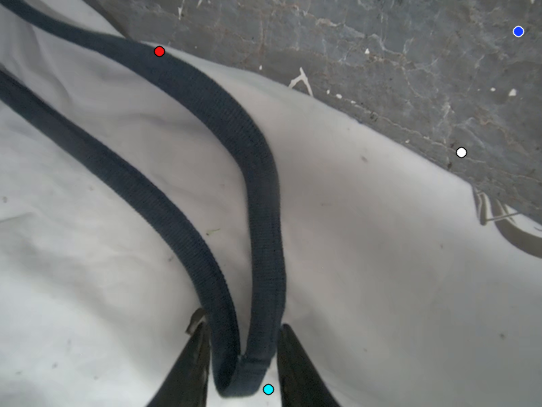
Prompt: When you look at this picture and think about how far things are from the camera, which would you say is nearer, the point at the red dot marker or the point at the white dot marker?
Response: the point at the red dot marker

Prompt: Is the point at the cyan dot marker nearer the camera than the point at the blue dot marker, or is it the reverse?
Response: the point at the cyan dot marker

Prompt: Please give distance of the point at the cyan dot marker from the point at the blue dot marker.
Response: about 10.8 in

